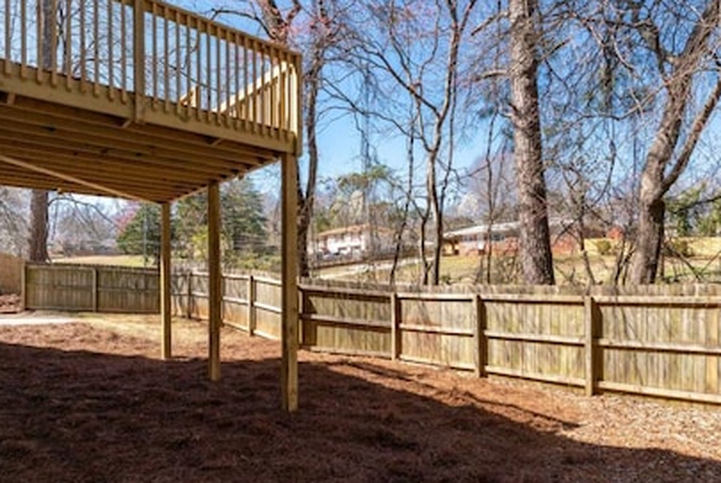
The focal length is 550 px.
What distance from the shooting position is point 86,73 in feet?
13.0

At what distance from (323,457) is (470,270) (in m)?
11.2

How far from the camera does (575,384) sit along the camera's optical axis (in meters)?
6.07

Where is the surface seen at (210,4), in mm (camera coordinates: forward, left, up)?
(11558, 3024, 4829)

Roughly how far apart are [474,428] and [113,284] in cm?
1202

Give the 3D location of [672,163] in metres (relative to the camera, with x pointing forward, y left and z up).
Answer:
(6.72, -3.95, 0.98)

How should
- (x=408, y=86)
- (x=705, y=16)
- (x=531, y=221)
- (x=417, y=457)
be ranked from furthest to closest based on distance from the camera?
(x=408, y=86), (x=531, y=221), (x=705, y=16), (x=417, y=457)

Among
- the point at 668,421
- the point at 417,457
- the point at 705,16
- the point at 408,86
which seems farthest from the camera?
the point at 408,86

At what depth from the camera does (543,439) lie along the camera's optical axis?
4505mm

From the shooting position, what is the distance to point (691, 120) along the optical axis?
633 cm

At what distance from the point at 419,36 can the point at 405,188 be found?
2.95 m

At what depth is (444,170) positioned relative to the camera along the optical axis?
10.2 m

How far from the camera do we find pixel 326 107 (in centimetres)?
1133

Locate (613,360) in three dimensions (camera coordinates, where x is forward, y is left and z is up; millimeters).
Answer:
(5815, -2791, -1317)

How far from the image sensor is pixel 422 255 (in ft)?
33.2

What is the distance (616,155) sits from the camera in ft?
25.3

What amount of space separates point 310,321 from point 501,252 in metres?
4.22

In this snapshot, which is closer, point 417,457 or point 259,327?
point 417,457

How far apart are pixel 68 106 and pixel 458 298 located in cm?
495

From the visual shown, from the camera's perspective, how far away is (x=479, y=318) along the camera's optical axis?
6891 mm

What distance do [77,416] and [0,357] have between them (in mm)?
3529

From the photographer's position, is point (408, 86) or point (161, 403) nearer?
point (161, 403)

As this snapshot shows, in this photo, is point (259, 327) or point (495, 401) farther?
point (259, 327)
